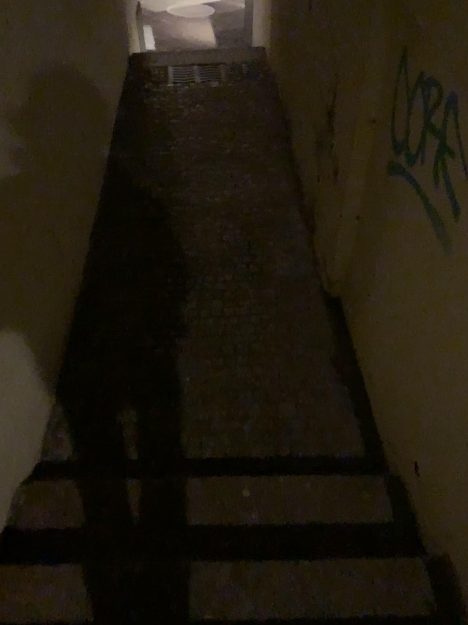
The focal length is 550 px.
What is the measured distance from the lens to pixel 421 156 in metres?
1.60

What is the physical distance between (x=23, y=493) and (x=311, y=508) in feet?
3.36

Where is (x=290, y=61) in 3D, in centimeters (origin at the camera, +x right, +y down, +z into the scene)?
(39, -171, 372)

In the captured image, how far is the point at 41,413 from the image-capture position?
2226 mm

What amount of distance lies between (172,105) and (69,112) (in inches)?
69.4

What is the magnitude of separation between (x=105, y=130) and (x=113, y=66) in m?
0.75

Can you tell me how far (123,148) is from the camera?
13.1 ft

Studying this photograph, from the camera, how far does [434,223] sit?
157 centimetres

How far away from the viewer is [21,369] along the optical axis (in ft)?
6.50

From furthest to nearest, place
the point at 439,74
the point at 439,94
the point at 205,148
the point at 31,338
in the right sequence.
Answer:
the point at 205,148
the point at 31,338
the point at 439,94
the point at 439,74

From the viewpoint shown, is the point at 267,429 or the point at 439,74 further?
the point at 267,429

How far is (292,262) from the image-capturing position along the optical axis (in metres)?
3.05

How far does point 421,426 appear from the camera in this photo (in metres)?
1.73

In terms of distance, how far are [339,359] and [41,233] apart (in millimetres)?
1426

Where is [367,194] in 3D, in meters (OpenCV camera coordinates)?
(0.53, -0.47, 2.18)

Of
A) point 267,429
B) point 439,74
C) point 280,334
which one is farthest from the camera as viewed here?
point 280,334

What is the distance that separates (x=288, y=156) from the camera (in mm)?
3838

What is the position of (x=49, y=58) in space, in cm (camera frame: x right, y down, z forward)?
(-88, -120, 259)

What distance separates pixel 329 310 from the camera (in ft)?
9.05

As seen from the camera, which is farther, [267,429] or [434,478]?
[267,429]

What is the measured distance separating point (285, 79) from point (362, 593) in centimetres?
356

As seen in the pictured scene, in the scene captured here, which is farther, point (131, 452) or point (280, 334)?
point (280, 334)

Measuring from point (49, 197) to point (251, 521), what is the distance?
5.31 ft
